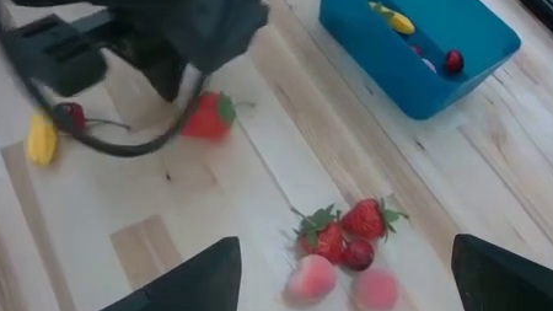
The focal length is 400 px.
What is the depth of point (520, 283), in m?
0.077
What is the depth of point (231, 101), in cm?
36.4
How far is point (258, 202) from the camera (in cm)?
32.4
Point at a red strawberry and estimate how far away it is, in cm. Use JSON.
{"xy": [366, 221], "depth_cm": 31.0}
